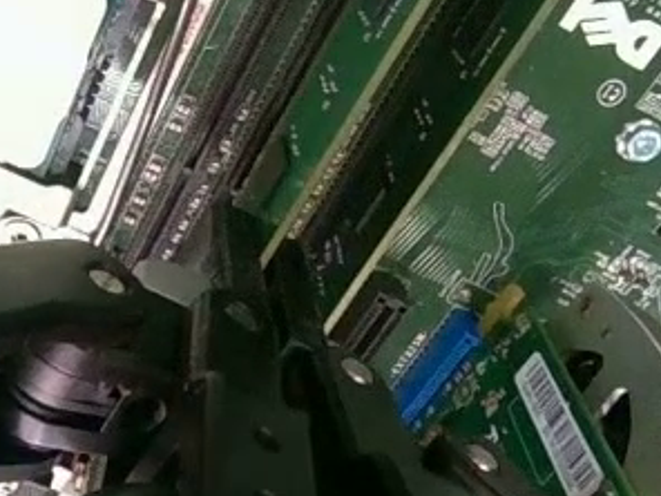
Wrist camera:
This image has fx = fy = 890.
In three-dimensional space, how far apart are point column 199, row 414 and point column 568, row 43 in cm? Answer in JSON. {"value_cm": 11.0}
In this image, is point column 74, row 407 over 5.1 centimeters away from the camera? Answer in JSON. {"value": true}
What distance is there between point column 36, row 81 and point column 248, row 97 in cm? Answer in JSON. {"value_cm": 3.9}
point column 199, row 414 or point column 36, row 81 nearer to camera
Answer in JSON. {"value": "point column 199, row 414"}
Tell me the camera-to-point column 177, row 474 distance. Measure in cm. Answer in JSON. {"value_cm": 9.0}
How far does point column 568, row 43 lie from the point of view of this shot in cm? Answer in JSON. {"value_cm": 17.0}
